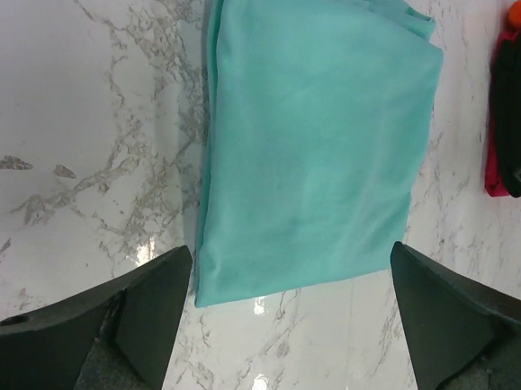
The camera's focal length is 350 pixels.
Relative to the gripper, the crimson shirt at (493, 172) is on the right.
Centering the tool tip on the black shirt at (514, 110) calls for a sideways translation of 280 mm right.
The approach depth from the fingertips to the crimson shirt at (493, 172) is about 256 mm.
Moving straight along its axis, the tool tip reaches the level of the black shirt at (514, 110) after 294 mm.
